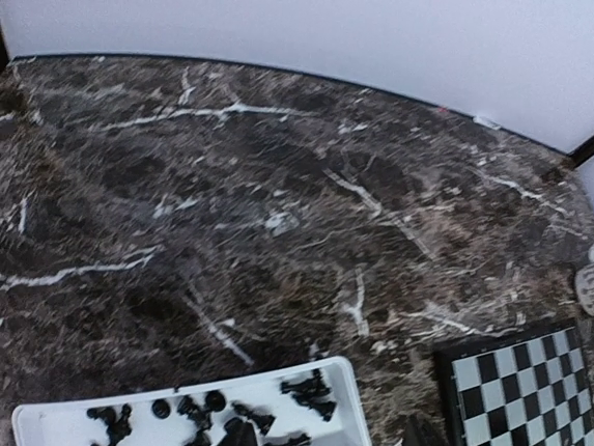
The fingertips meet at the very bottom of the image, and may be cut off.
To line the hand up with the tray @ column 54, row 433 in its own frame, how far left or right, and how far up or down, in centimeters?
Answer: 21.9 to the left, 13.0 down
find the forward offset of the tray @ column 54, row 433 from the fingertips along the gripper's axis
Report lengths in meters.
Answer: 0.062
